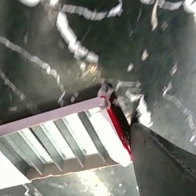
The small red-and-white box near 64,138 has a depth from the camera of 6.1 inches.
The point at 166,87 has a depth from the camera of 5.4 inches.
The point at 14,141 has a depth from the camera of 6.3 inches.
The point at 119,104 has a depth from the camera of 5.7 inches.
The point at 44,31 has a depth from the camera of 4.8 inches.
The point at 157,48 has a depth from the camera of 4.9 inches.
